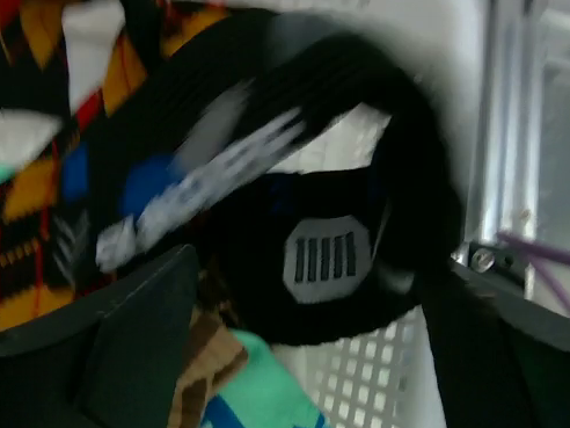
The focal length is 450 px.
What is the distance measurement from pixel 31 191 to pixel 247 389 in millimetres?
139

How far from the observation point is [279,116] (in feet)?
0.396

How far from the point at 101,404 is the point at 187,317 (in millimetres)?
55

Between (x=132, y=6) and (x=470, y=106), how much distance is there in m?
0.170

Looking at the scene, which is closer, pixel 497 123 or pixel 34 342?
pixel 34 342

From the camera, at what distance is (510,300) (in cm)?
9.4

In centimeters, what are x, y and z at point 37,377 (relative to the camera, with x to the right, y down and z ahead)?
(-3.5, 2.3, 6.6)

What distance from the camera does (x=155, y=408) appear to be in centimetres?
11.4

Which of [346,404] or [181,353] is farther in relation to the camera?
[346,404]

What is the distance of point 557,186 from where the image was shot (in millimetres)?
326

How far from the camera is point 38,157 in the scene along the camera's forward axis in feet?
0.782

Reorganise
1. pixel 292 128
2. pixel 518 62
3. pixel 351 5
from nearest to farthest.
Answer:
pixel 292 128
pixel 351 5
pixel 518 62

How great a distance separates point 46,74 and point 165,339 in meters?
0.205

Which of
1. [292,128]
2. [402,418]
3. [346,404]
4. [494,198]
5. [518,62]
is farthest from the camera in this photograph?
[518,62]

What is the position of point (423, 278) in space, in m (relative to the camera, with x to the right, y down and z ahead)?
(0.041, 0.019, 0.133)

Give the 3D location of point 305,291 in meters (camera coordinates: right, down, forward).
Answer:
(0.007, 0.027, 0.162)

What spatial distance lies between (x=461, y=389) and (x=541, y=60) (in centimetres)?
32.8

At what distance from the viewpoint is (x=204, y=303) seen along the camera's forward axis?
0.679ft

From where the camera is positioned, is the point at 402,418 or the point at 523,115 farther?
the point at 523,115

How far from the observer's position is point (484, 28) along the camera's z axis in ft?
1.122

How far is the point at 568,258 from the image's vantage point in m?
0.315

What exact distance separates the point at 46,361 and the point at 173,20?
0.203m

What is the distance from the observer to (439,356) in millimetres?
124
